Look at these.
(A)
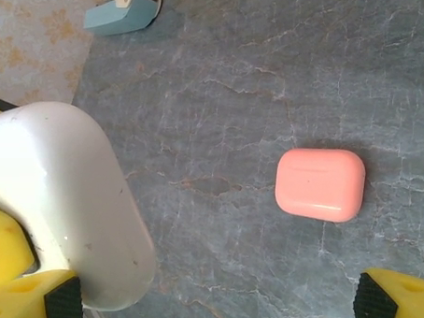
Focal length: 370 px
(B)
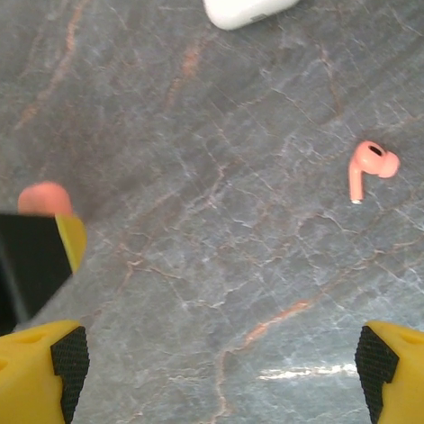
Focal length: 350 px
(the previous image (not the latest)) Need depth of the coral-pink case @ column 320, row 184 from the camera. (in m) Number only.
0.225

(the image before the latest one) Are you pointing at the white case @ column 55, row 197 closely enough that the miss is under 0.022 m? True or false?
False.

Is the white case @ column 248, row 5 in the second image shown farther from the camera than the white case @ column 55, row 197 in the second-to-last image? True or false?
True.

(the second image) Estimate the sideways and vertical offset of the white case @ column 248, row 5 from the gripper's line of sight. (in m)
0.015 right and 0.087 up

